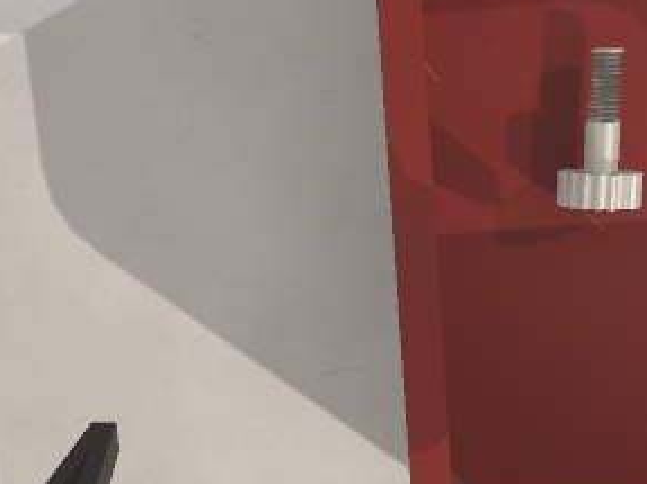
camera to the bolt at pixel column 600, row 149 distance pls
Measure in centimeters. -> 18 centimeters
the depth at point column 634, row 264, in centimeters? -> 19 centimeters
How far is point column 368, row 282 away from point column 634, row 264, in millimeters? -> 50 millimeters
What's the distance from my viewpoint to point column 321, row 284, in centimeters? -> 20 centimeters
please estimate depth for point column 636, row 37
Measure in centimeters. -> 18 centimeters
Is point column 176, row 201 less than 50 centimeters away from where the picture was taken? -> Yes
